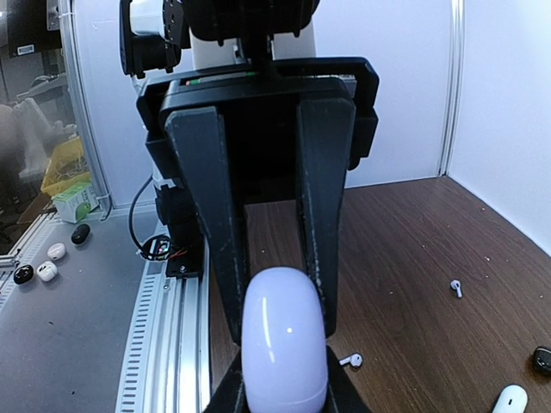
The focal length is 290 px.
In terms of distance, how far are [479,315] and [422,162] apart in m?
0.578

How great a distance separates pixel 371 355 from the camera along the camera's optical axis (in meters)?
0.341

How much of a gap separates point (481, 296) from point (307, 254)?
1.556ft

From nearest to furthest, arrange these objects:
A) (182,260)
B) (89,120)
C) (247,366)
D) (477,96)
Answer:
(247,366), (182,260), (89,120), (477,96)

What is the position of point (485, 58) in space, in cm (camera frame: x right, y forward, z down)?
(54.7, 57.6, -38.8)

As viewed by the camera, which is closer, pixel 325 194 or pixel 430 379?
pixel 325 194

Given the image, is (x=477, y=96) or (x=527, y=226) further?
(x=477, y=96)

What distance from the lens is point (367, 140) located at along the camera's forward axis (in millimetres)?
135

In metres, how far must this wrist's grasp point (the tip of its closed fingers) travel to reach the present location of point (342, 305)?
0.358

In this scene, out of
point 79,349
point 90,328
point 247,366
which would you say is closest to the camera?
point 247,366

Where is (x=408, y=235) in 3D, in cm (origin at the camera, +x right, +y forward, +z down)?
(26.7, 56.3, 6.3)

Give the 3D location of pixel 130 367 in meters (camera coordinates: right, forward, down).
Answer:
(-0.206, 0.324, 0.226)

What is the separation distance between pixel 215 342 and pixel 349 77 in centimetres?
37.8

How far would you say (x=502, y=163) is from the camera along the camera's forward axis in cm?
59.9

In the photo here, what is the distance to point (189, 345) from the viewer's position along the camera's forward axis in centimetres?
36.5

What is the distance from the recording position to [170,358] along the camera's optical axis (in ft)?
1.132

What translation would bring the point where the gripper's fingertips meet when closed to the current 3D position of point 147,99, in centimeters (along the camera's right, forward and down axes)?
(-5.4, 1.2, -9.7)

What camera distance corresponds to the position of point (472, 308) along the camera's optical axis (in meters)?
0.380

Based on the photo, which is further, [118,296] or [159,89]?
[118,296]

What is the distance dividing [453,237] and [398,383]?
362 millimetres

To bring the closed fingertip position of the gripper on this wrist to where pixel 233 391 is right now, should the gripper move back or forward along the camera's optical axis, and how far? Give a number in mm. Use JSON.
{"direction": "back", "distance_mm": 24}

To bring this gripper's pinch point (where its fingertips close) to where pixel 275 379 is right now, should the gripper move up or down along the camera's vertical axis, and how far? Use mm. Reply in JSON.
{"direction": "up", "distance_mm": 17}

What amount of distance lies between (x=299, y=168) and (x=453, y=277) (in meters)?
0.481

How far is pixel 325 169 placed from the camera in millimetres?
89

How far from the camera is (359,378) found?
0.313 m

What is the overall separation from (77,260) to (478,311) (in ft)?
2.552

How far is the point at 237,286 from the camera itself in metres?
0.083
